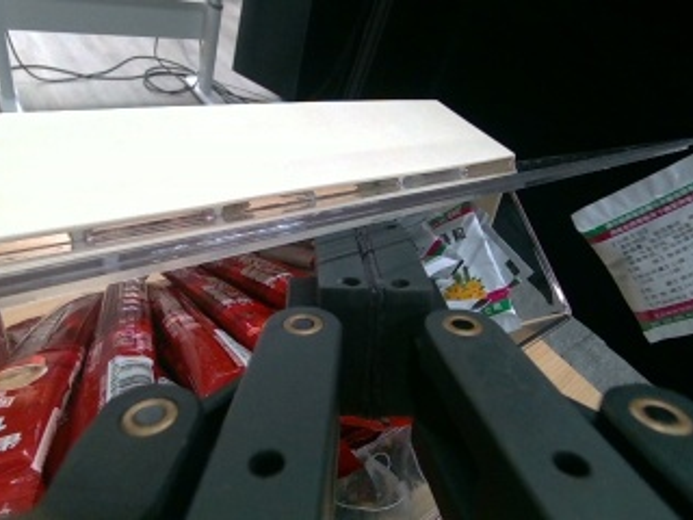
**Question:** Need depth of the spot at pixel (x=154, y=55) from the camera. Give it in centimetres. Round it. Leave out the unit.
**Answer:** 219

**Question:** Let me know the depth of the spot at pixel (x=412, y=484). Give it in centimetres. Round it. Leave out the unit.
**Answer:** 30

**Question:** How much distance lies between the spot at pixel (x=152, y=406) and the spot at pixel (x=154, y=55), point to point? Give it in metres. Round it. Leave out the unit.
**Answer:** 2.52

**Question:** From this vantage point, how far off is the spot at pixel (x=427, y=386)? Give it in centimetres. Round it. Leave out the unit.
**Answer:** 8

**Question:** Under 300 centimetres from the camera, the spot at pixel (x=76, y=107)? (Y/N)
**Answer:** Y

